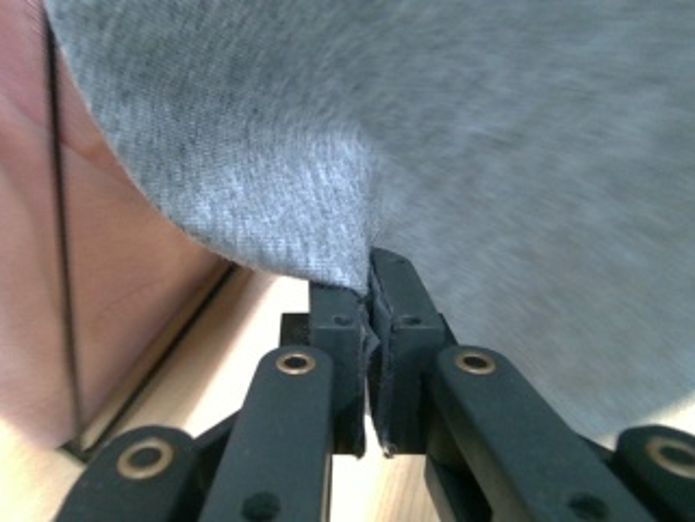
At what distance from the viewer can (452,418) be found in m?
0.07

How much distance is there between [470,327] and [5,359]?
0.520 ft

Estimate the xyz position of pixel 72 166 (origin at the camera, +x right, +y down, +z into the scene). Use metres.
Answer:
(-0.086, -0.030, 0.141)

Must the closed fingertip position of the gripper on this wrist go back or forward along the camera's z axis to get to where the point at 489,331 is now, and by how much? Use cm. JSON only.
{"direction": "forward", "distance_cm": 5.1}

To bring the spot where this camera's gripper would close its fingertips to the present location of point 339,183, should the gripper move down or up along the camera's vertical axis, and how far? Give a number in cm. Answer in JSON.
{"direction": "up", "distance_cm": 2.4}

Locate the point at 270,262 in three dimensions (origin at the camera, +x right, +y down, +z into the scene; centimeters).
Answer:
(-1.6, 0.0, 9.3)

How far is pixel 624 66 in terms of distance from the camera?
119 mm

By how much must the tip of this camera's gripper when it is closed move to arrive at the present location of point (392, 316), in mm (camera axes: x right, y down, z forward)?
(8, 2, -32)

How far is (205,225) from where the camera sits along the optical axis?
8.8 centimetres

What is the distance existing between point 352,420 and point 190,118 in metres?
0.06

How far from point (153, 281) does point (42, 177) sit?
0.272 ft

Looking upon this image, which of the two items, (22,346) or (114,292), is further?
(114,292)

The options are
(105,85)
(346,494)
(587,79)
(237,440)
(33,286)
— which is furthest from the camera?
(346,494)

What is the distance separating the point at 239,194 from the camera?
91 millimetres

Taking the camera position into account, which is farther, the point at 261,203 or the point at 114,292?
the point at 114,292

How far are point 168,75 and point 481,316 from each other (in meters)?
0.12

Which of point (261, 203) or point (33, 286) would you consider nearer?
point (261, 203)

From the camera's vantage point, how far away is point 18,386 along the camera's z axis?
0.16 meters

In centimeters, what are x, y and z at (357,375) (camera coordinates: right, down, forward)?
(0.2, 2.0, 8.2)

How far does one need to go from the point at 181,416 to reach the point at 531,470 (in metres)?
0.20

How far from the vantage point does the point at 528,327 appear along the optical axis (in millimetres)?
166

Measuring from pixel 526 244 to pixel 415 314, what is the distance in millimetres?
81

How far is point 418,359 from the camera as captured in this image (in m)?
0.08

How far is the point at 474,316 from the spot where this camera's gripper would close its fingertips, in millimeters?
64

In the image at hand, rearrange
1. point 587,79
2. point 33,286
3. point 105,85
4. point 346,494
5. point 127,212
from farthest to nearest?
point 346,494
point 127,212
point 33,286
point 587,79
point 105,85

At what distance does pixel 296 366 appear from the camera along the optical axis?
0.238 feet

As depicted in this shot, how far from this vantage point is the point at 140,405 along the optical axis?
0.22 m
